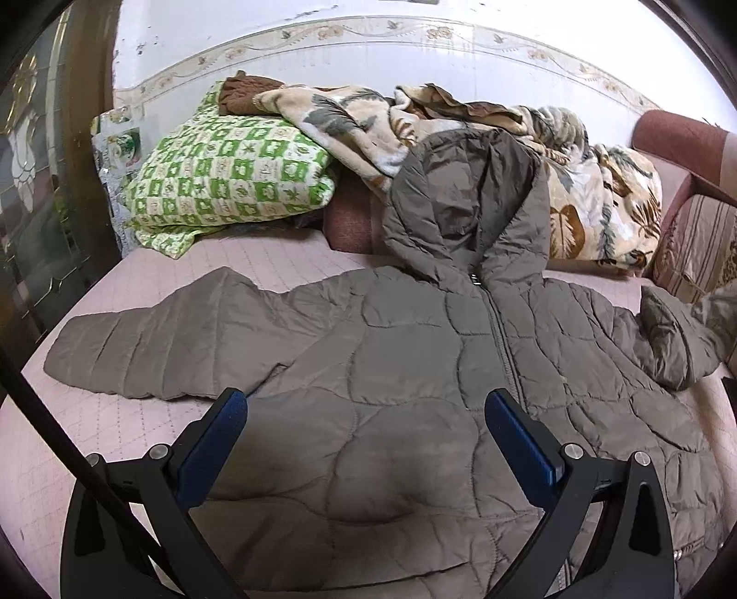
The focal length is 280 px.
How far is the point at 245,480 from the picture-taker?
0.505 ft

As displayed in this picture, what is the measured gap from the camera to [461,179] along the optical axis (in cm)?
40.0

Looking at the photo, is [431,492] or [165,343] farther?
[165,343]

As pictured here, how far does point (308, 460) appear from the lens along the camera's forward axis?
0.568 feet

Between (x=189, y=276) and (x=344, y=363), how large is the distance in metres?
0.359

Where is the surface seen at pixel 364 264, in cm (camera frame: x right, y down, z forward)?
(-0.5, -7.5, 49.2)

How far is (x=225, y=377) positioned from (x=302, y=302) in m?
0.143

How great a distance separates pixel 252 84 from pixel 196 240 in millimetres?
409

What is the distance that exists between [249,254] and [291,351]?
0.995 feet

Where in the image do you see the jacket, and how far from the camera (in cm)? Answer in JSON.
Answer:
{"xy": [414, 368], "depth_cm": 25.1}

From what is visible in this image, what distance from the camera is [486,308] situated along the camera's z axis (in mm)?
333

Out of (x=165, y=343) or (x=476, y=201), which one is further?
(x=476, y=201)

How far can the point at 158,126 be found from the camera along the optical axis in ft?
2.116

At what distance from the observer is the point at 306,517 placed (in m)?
0.139

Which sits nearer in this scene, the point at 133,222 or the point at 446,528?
the point at 446,528

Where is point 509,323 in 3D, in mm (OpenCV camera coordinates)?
(169, 19, 309)

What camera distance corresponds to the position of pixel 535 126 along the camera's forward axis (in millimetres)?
497

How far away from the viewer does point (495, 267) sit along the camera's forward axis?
1.238 ft
